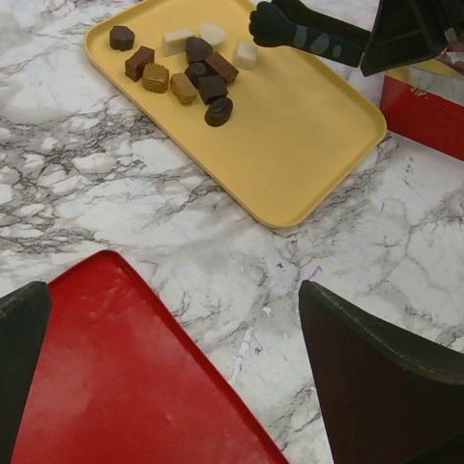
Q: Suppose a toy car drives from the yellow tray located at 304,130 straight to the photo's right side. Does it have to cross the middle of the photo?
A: no
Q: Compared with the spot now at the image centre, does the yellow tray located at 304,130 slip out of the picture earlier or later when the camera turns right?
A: later
